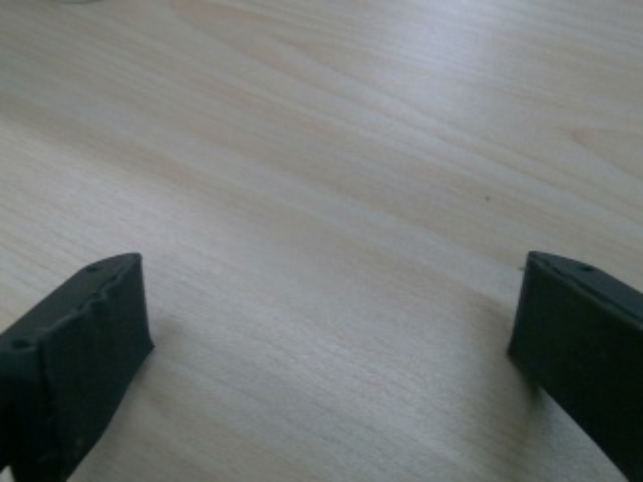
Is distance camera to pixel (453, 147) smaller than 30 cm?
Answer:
yes
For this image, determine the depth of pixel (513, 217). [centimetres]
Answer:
12.7 cm
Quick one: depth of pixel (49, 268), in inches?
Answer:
4.3 in
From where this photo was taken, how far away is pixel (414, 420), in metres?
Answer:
0.101 m
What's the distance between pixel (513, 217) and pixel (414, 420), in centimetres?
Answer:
6.3 cm
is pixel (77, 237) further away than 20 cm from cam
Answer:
no
